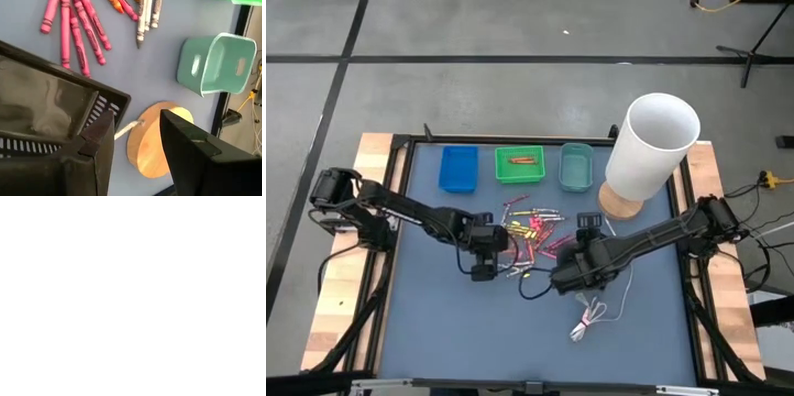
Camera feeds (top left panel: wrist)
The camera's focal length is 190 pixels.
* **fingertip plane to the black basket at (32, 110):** 10 cm
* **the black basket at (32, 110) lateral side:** left
